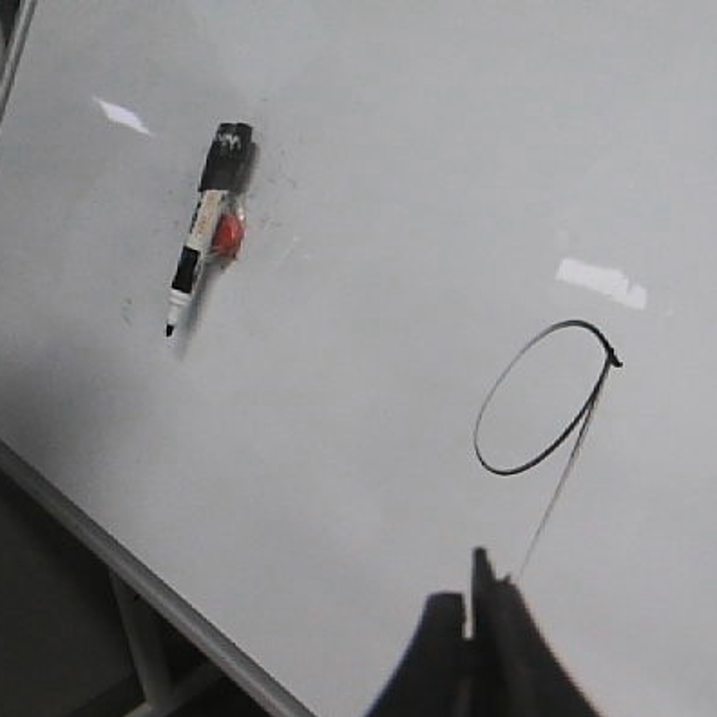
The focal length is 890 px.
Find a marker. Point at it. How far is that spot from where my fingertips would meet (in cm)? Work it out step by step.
Where the fingertips would meet: pixel (484, 658), depth ≈ 11.7 cm
Marker: pixel (227, 158), depth ≈ 54.7 cm
Ahead = object depth - fingertip depth = 54.7 - 11.7 = 43.0 cm
Right of the fingertips ≈ -14.6 cm
Down from the fingertips ≈ -18.8 cm
Total distance = √(ahead² + right² + down²) = √(43.0² + (-14.6)² + (-18.8)²) = 49.1 cm
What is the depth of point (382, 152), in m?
0.507
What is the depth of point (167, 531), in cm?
60.0
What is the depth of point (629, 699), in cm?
39.9
